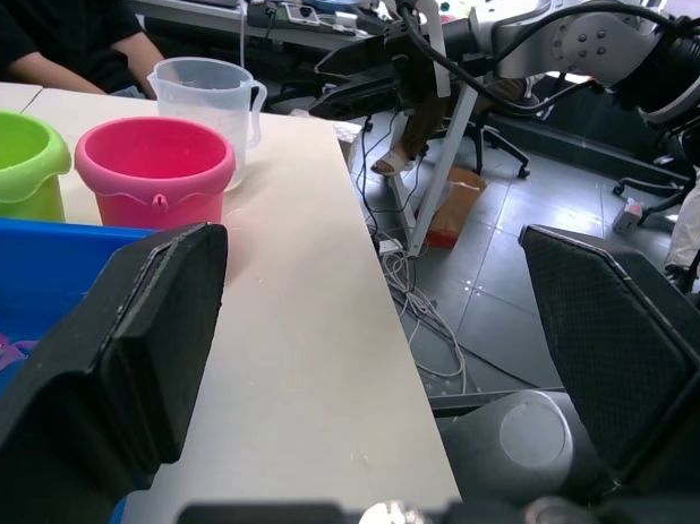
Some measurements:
* **closer to camera (pixel (262, 323) vs pixel (367, 235)):** Pixel (262, 323)
* **pixel (521, 447) behind pixel (421, 455) (depth):** 9.7 centimetres
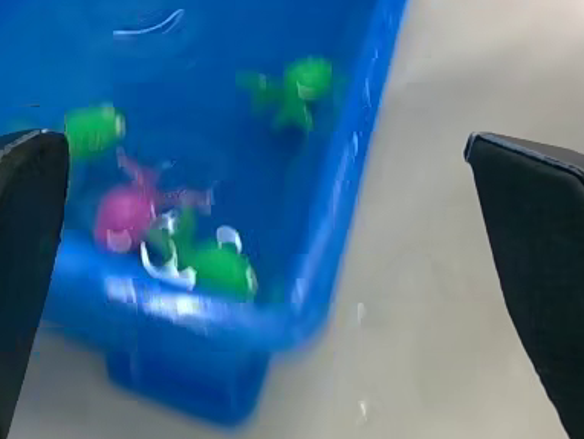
* **closer to camera (pixel (381, 2) vs pixel (5, 424)):** Pixel (5, 424)
* **pixel (112, 214) behind pixel (558, 156) (depth):** 10.8 centimetres
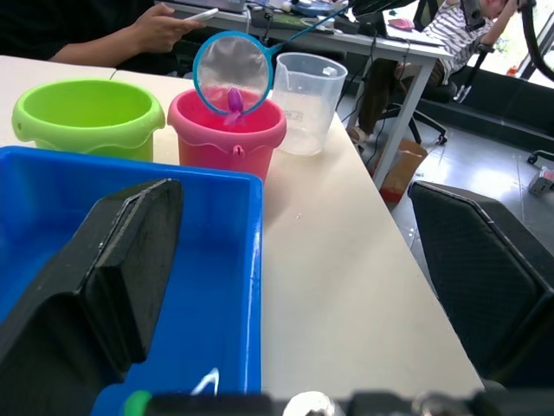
* **closer to camera (pixel (304, 380) vs pixel (312, 178)):** Pixel (304, 380)
* **pixel (247, 48) behind pixel (22, 130) (depth):** 5.1 centimetres
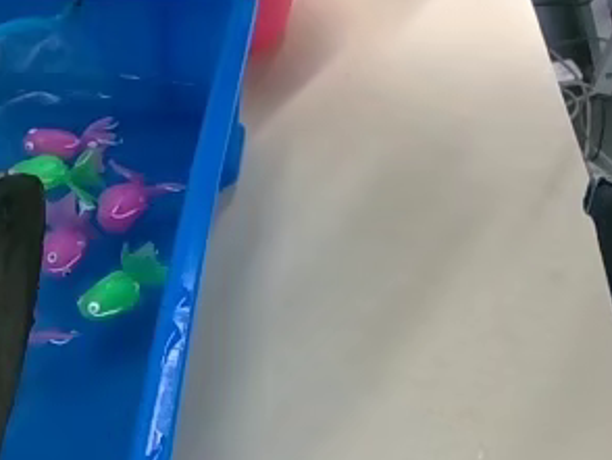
* **closer to camera (pixel (177, 36) vs pixel (194, 242)):** Pixel (194, 242)
